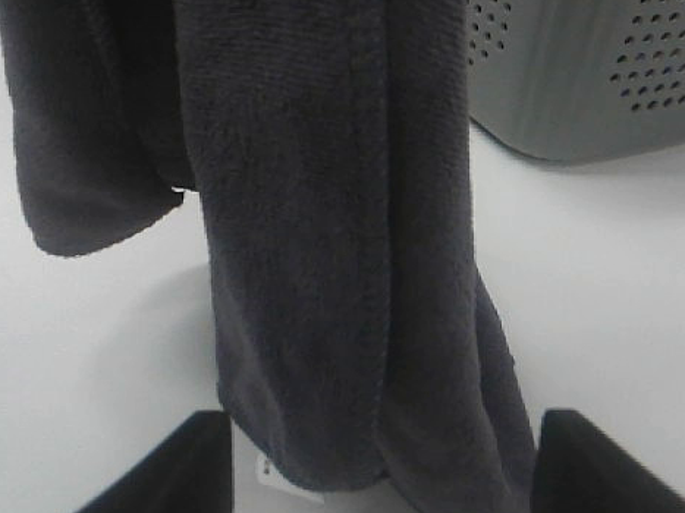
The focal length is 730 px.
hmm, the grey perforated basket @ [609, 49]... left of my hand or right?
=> Right.
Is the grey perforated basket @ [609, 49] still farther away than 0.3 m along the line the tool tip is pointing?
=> No.
